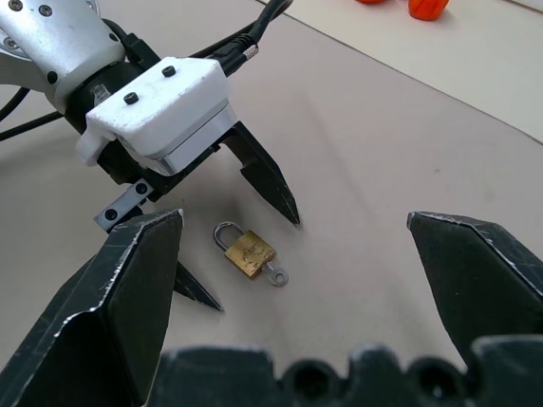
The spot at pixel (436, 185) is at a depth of 26.2 cm.
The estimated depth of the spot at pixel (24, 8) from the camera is 16.3 cm.
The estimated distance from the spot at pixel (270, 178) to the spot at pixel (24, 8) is 14.5 cm.
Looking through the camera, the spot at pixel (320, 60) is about 33.1 cm away.
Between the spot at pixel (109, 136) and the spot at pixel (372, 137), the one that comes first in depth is the spot at pixel (109, 136).
